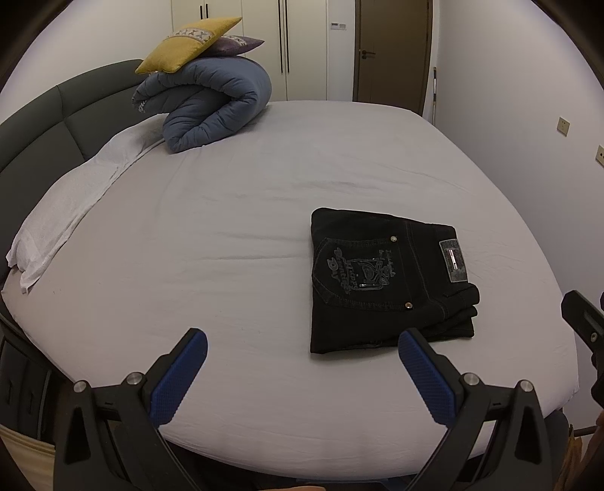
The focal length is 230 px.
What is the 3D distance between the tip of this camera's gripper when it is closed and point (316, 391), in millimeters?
165

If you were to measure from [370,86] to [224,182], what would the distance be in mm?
2478

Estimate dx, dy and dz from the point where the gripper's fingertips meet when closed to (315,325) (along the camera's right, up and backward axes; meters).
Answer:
(0.016, -0.047, -0.155)

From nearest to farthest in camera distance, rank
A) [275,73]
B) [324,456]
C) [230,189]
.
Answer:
[324,456] < [230,189] < [275,73]

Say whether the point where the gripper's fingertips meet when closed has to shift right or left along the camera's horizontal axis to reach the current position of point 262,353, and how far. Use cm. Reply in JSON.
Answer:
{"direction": "left", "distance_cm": 5.1}

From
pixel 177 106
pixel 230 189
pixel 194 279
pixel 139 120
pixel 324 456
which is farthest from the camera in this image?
pixel 139 120

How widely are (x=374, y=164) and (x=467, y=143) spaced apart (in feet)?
6.633

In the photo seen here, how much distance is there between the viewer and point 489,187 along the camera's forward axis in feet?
1.731

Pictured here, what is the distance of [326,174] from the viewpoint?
22.39 inches

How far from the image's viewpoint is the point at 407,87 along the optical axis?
2.016 m

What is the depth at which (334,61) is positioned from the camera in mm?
1794

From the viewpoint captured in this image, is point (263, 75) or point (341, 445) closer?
point (341, 445)

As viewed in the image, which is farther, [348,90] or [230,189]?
[348,90]

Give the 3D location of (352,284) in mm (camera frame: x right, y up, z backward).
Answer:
(68, -35, -314)

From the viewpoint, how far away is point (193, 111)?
2.690ft

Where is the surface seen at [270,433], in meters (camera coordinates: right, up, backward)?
(-0.037, -0.195, -0.208)

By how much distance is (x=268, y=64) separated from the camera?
172.8 centimetres

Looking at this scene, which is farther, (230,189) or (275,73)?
(275,73)

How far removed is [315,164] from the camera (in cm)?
61.6

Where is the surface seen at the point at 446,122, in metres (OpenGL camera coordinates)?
(1.642, 1.563, -1.960)

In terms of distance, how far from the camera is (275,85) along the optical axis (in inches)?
75.25

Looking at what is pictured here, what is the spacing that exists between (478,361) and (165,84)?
142.1 cm

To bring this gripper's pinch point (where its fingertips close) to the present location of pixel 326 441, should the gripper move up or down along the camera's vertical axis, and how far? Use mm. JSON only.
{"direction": "down", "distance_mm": 165}

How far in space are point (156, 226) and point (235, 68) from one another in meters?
0.822

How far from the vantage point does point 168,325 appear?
1.022ft

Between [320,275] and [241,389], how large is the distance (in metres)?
0.188

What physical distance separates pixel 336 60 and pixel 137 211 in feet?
8.117
